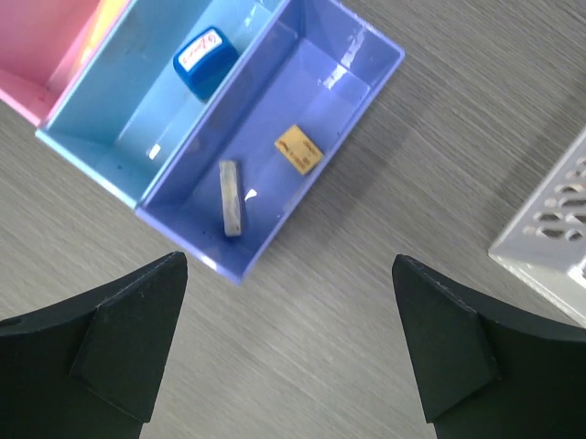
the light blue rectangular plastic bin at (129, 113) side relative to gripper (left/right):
left
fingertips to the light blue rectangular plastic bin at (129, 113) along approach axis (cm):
15.5
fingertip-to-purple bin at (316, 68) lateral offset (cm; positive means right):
+1.9
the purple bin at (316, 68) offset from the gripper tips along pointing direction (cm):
18.2
